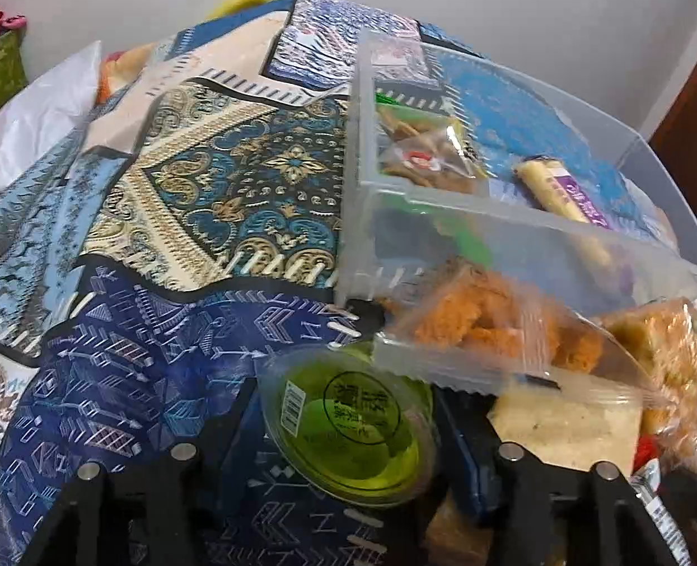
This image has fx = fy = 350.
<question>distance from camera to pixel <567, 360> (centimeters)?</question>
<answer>Roughly 8.9 centimeters.</answer>
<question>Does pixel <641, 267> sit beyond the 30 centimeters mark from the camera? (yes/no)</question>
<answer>no</answer>
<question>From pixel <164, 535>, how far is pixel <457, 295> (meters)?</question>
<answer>About 0.093 meters apart.</answer>
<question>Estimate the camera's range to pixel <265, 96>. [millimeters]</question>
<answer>It's roughly 247 millimeters from the lens.</answer>
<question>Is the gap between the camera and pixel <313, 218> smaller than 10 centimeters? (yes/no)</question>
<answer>no</answer>
